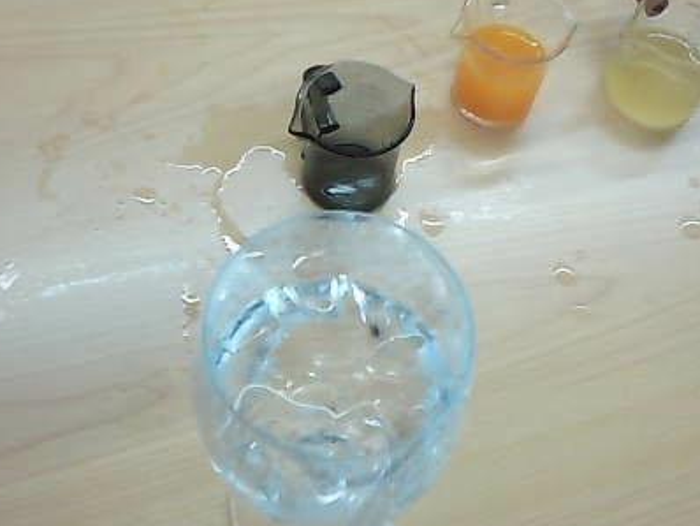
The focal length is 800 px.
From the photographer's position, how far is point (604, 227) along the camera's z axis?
0.444 meters

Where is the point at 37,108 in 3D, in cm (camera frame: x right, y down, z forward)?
(-17.3, -8.6, 45.3)

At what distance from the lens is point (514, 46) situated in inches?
17.95

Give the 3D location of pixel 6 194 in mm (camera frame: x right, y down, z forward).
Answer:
(-179, -36, 427)

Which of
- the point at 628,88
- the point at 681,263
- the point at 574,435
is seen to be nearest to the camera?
the point at 574,435

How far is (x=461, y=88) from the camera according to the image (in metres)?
0.461

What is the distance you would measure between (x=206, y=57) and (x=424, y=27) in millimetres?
137

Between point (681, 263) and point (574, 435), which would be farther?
point (681, 263)

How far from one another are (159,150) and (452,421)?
0.218 meters

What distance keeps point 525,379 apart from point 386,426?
77 millimetres

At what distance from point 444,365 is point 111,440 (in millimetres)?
161

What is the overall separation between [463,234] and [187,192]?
0.152 metres

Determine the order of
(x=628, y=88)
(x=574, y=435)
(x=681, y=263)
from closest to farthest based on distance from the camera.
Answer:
1. (x=574, y=435)
2. (x=681, y=263)
3. (x=628, y=88)

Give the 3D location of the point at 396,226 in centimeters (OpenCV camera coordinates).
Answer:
(2.5, -2.0, 43.1)

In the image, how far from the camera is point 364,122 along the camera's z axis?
16.14 inches

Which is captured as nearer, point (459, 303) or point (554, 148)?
point (459, 303)

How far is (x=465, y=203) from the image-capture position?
0.445 m

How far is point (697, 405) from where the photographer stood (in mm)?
398

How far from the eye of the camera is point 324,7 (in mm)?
505

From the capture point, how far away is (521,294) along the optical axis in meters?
0.421

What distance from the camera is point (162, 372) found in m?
0.387

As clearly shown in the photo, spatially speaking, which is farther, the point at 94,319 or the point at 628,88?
the point at 628,88

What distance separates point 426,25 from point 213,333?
24.4 cm
